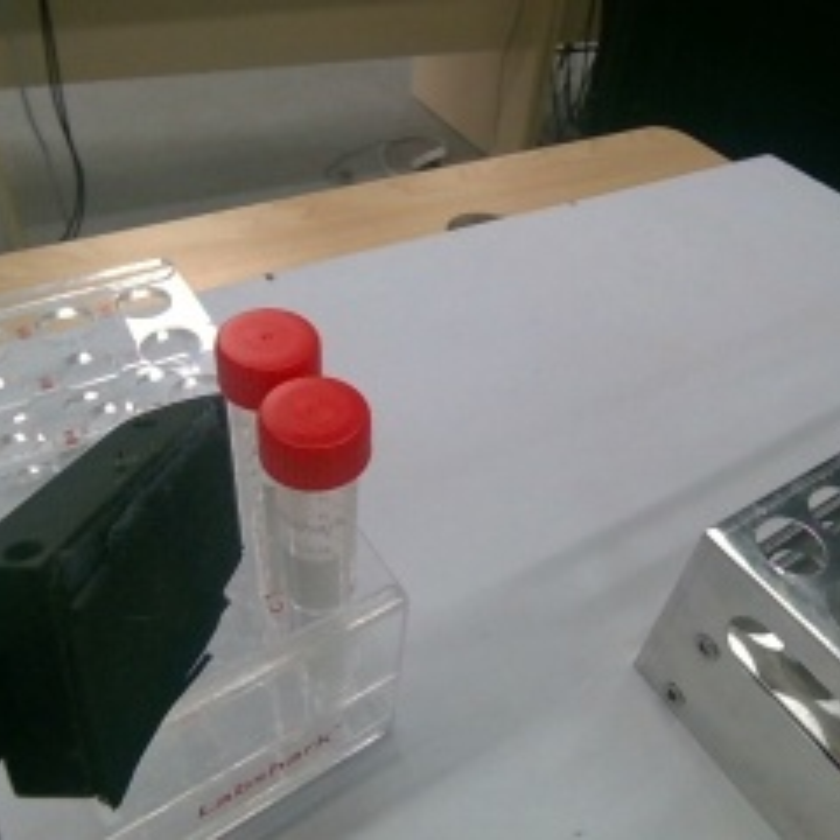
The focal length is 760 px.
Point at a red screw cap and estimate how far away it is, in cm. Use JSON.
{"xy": [267, 351], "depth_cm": 14.8}
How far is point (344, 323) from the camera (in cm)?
36.0
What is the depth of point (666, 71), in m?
1.335
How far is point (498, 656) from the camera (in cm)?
24.8
